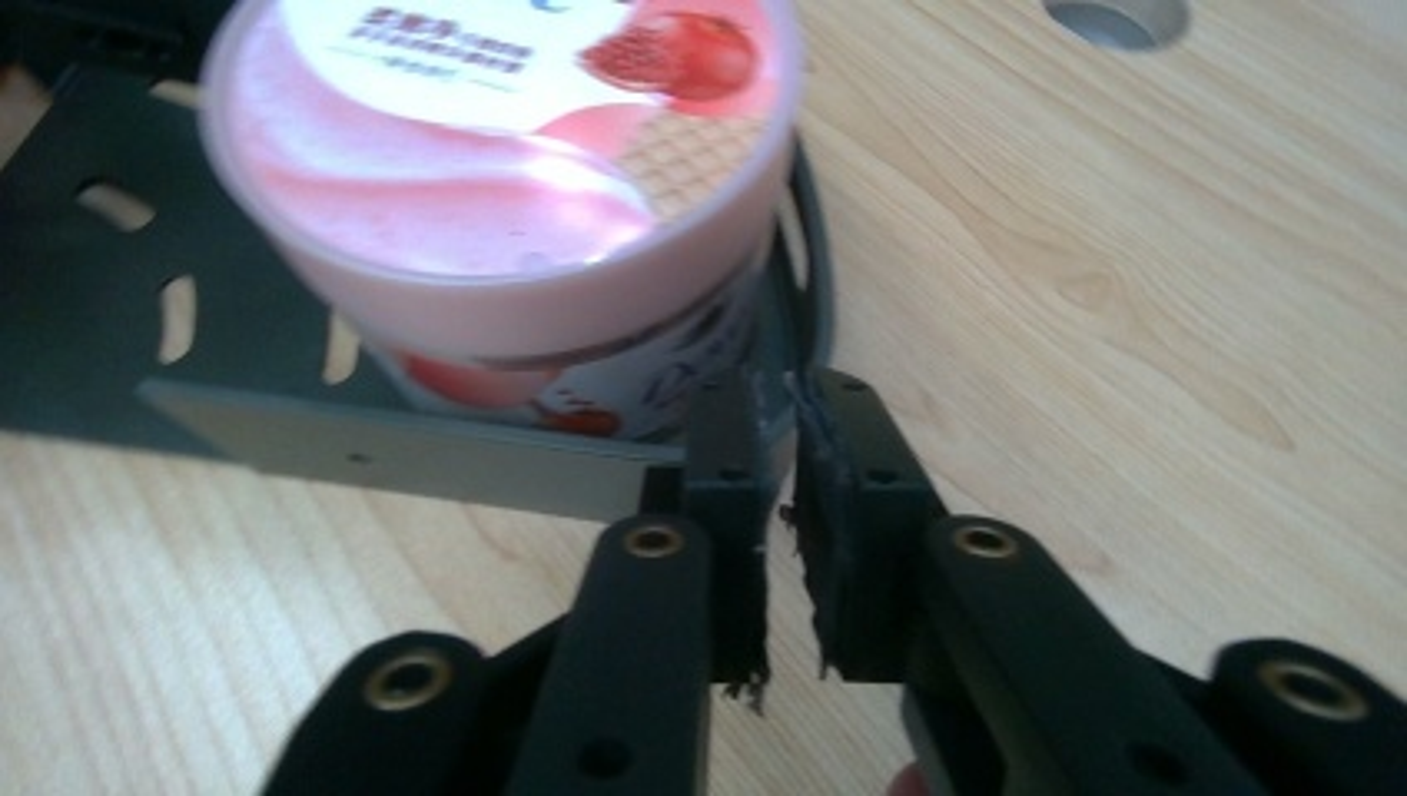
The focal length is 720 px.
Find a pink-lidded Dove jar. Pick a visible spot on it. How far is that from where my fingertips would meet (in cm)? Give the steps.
Where the fingertips would meet: at (759, 439), depth ≈ 11.2 cm
Pink-lidded Dove jar: at (499, 160), depth ≈ 10.7 cm
Forward = object depth - fingertip depth = 10.7 - 11.2 = -0.5 cm
Right of the fingertips ≈ -3.9 cm
Down from the fingertips ≈ -4.2 cm
Distance = sqrt(forward^2 + right^2 + down^2) = sqrt((-0.5)^2 + (-3.9)^2 + (-4.2)^2) = 5.8 cm
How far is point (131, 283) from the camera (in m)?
0.181
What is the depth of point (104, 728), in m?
0.138
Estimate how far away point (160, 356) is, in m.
0.172
